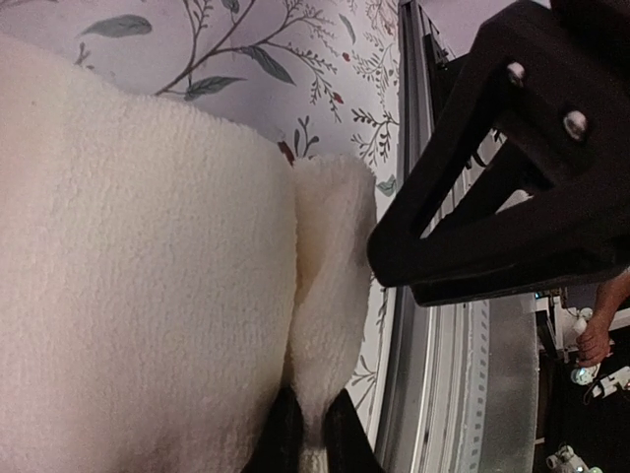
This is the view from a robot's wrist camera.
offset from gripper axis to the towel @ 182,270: left: 3 cm, then up: 4 cm
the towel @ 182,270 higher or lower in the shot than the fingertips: higher
